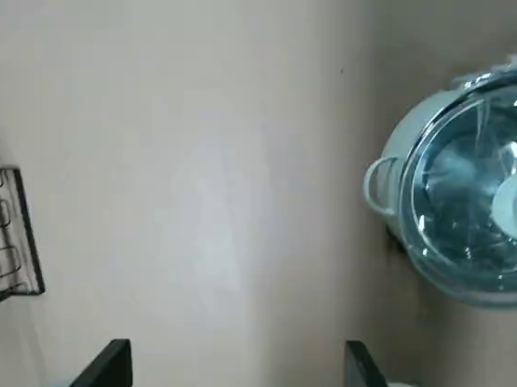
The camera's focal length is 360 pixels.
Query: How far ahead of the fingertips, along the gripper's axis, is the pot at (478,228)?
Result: 32.5 cm
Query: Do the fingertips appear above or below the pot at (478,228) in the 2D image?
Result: Below
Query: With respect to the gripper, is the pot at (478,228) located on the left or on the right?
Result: Right
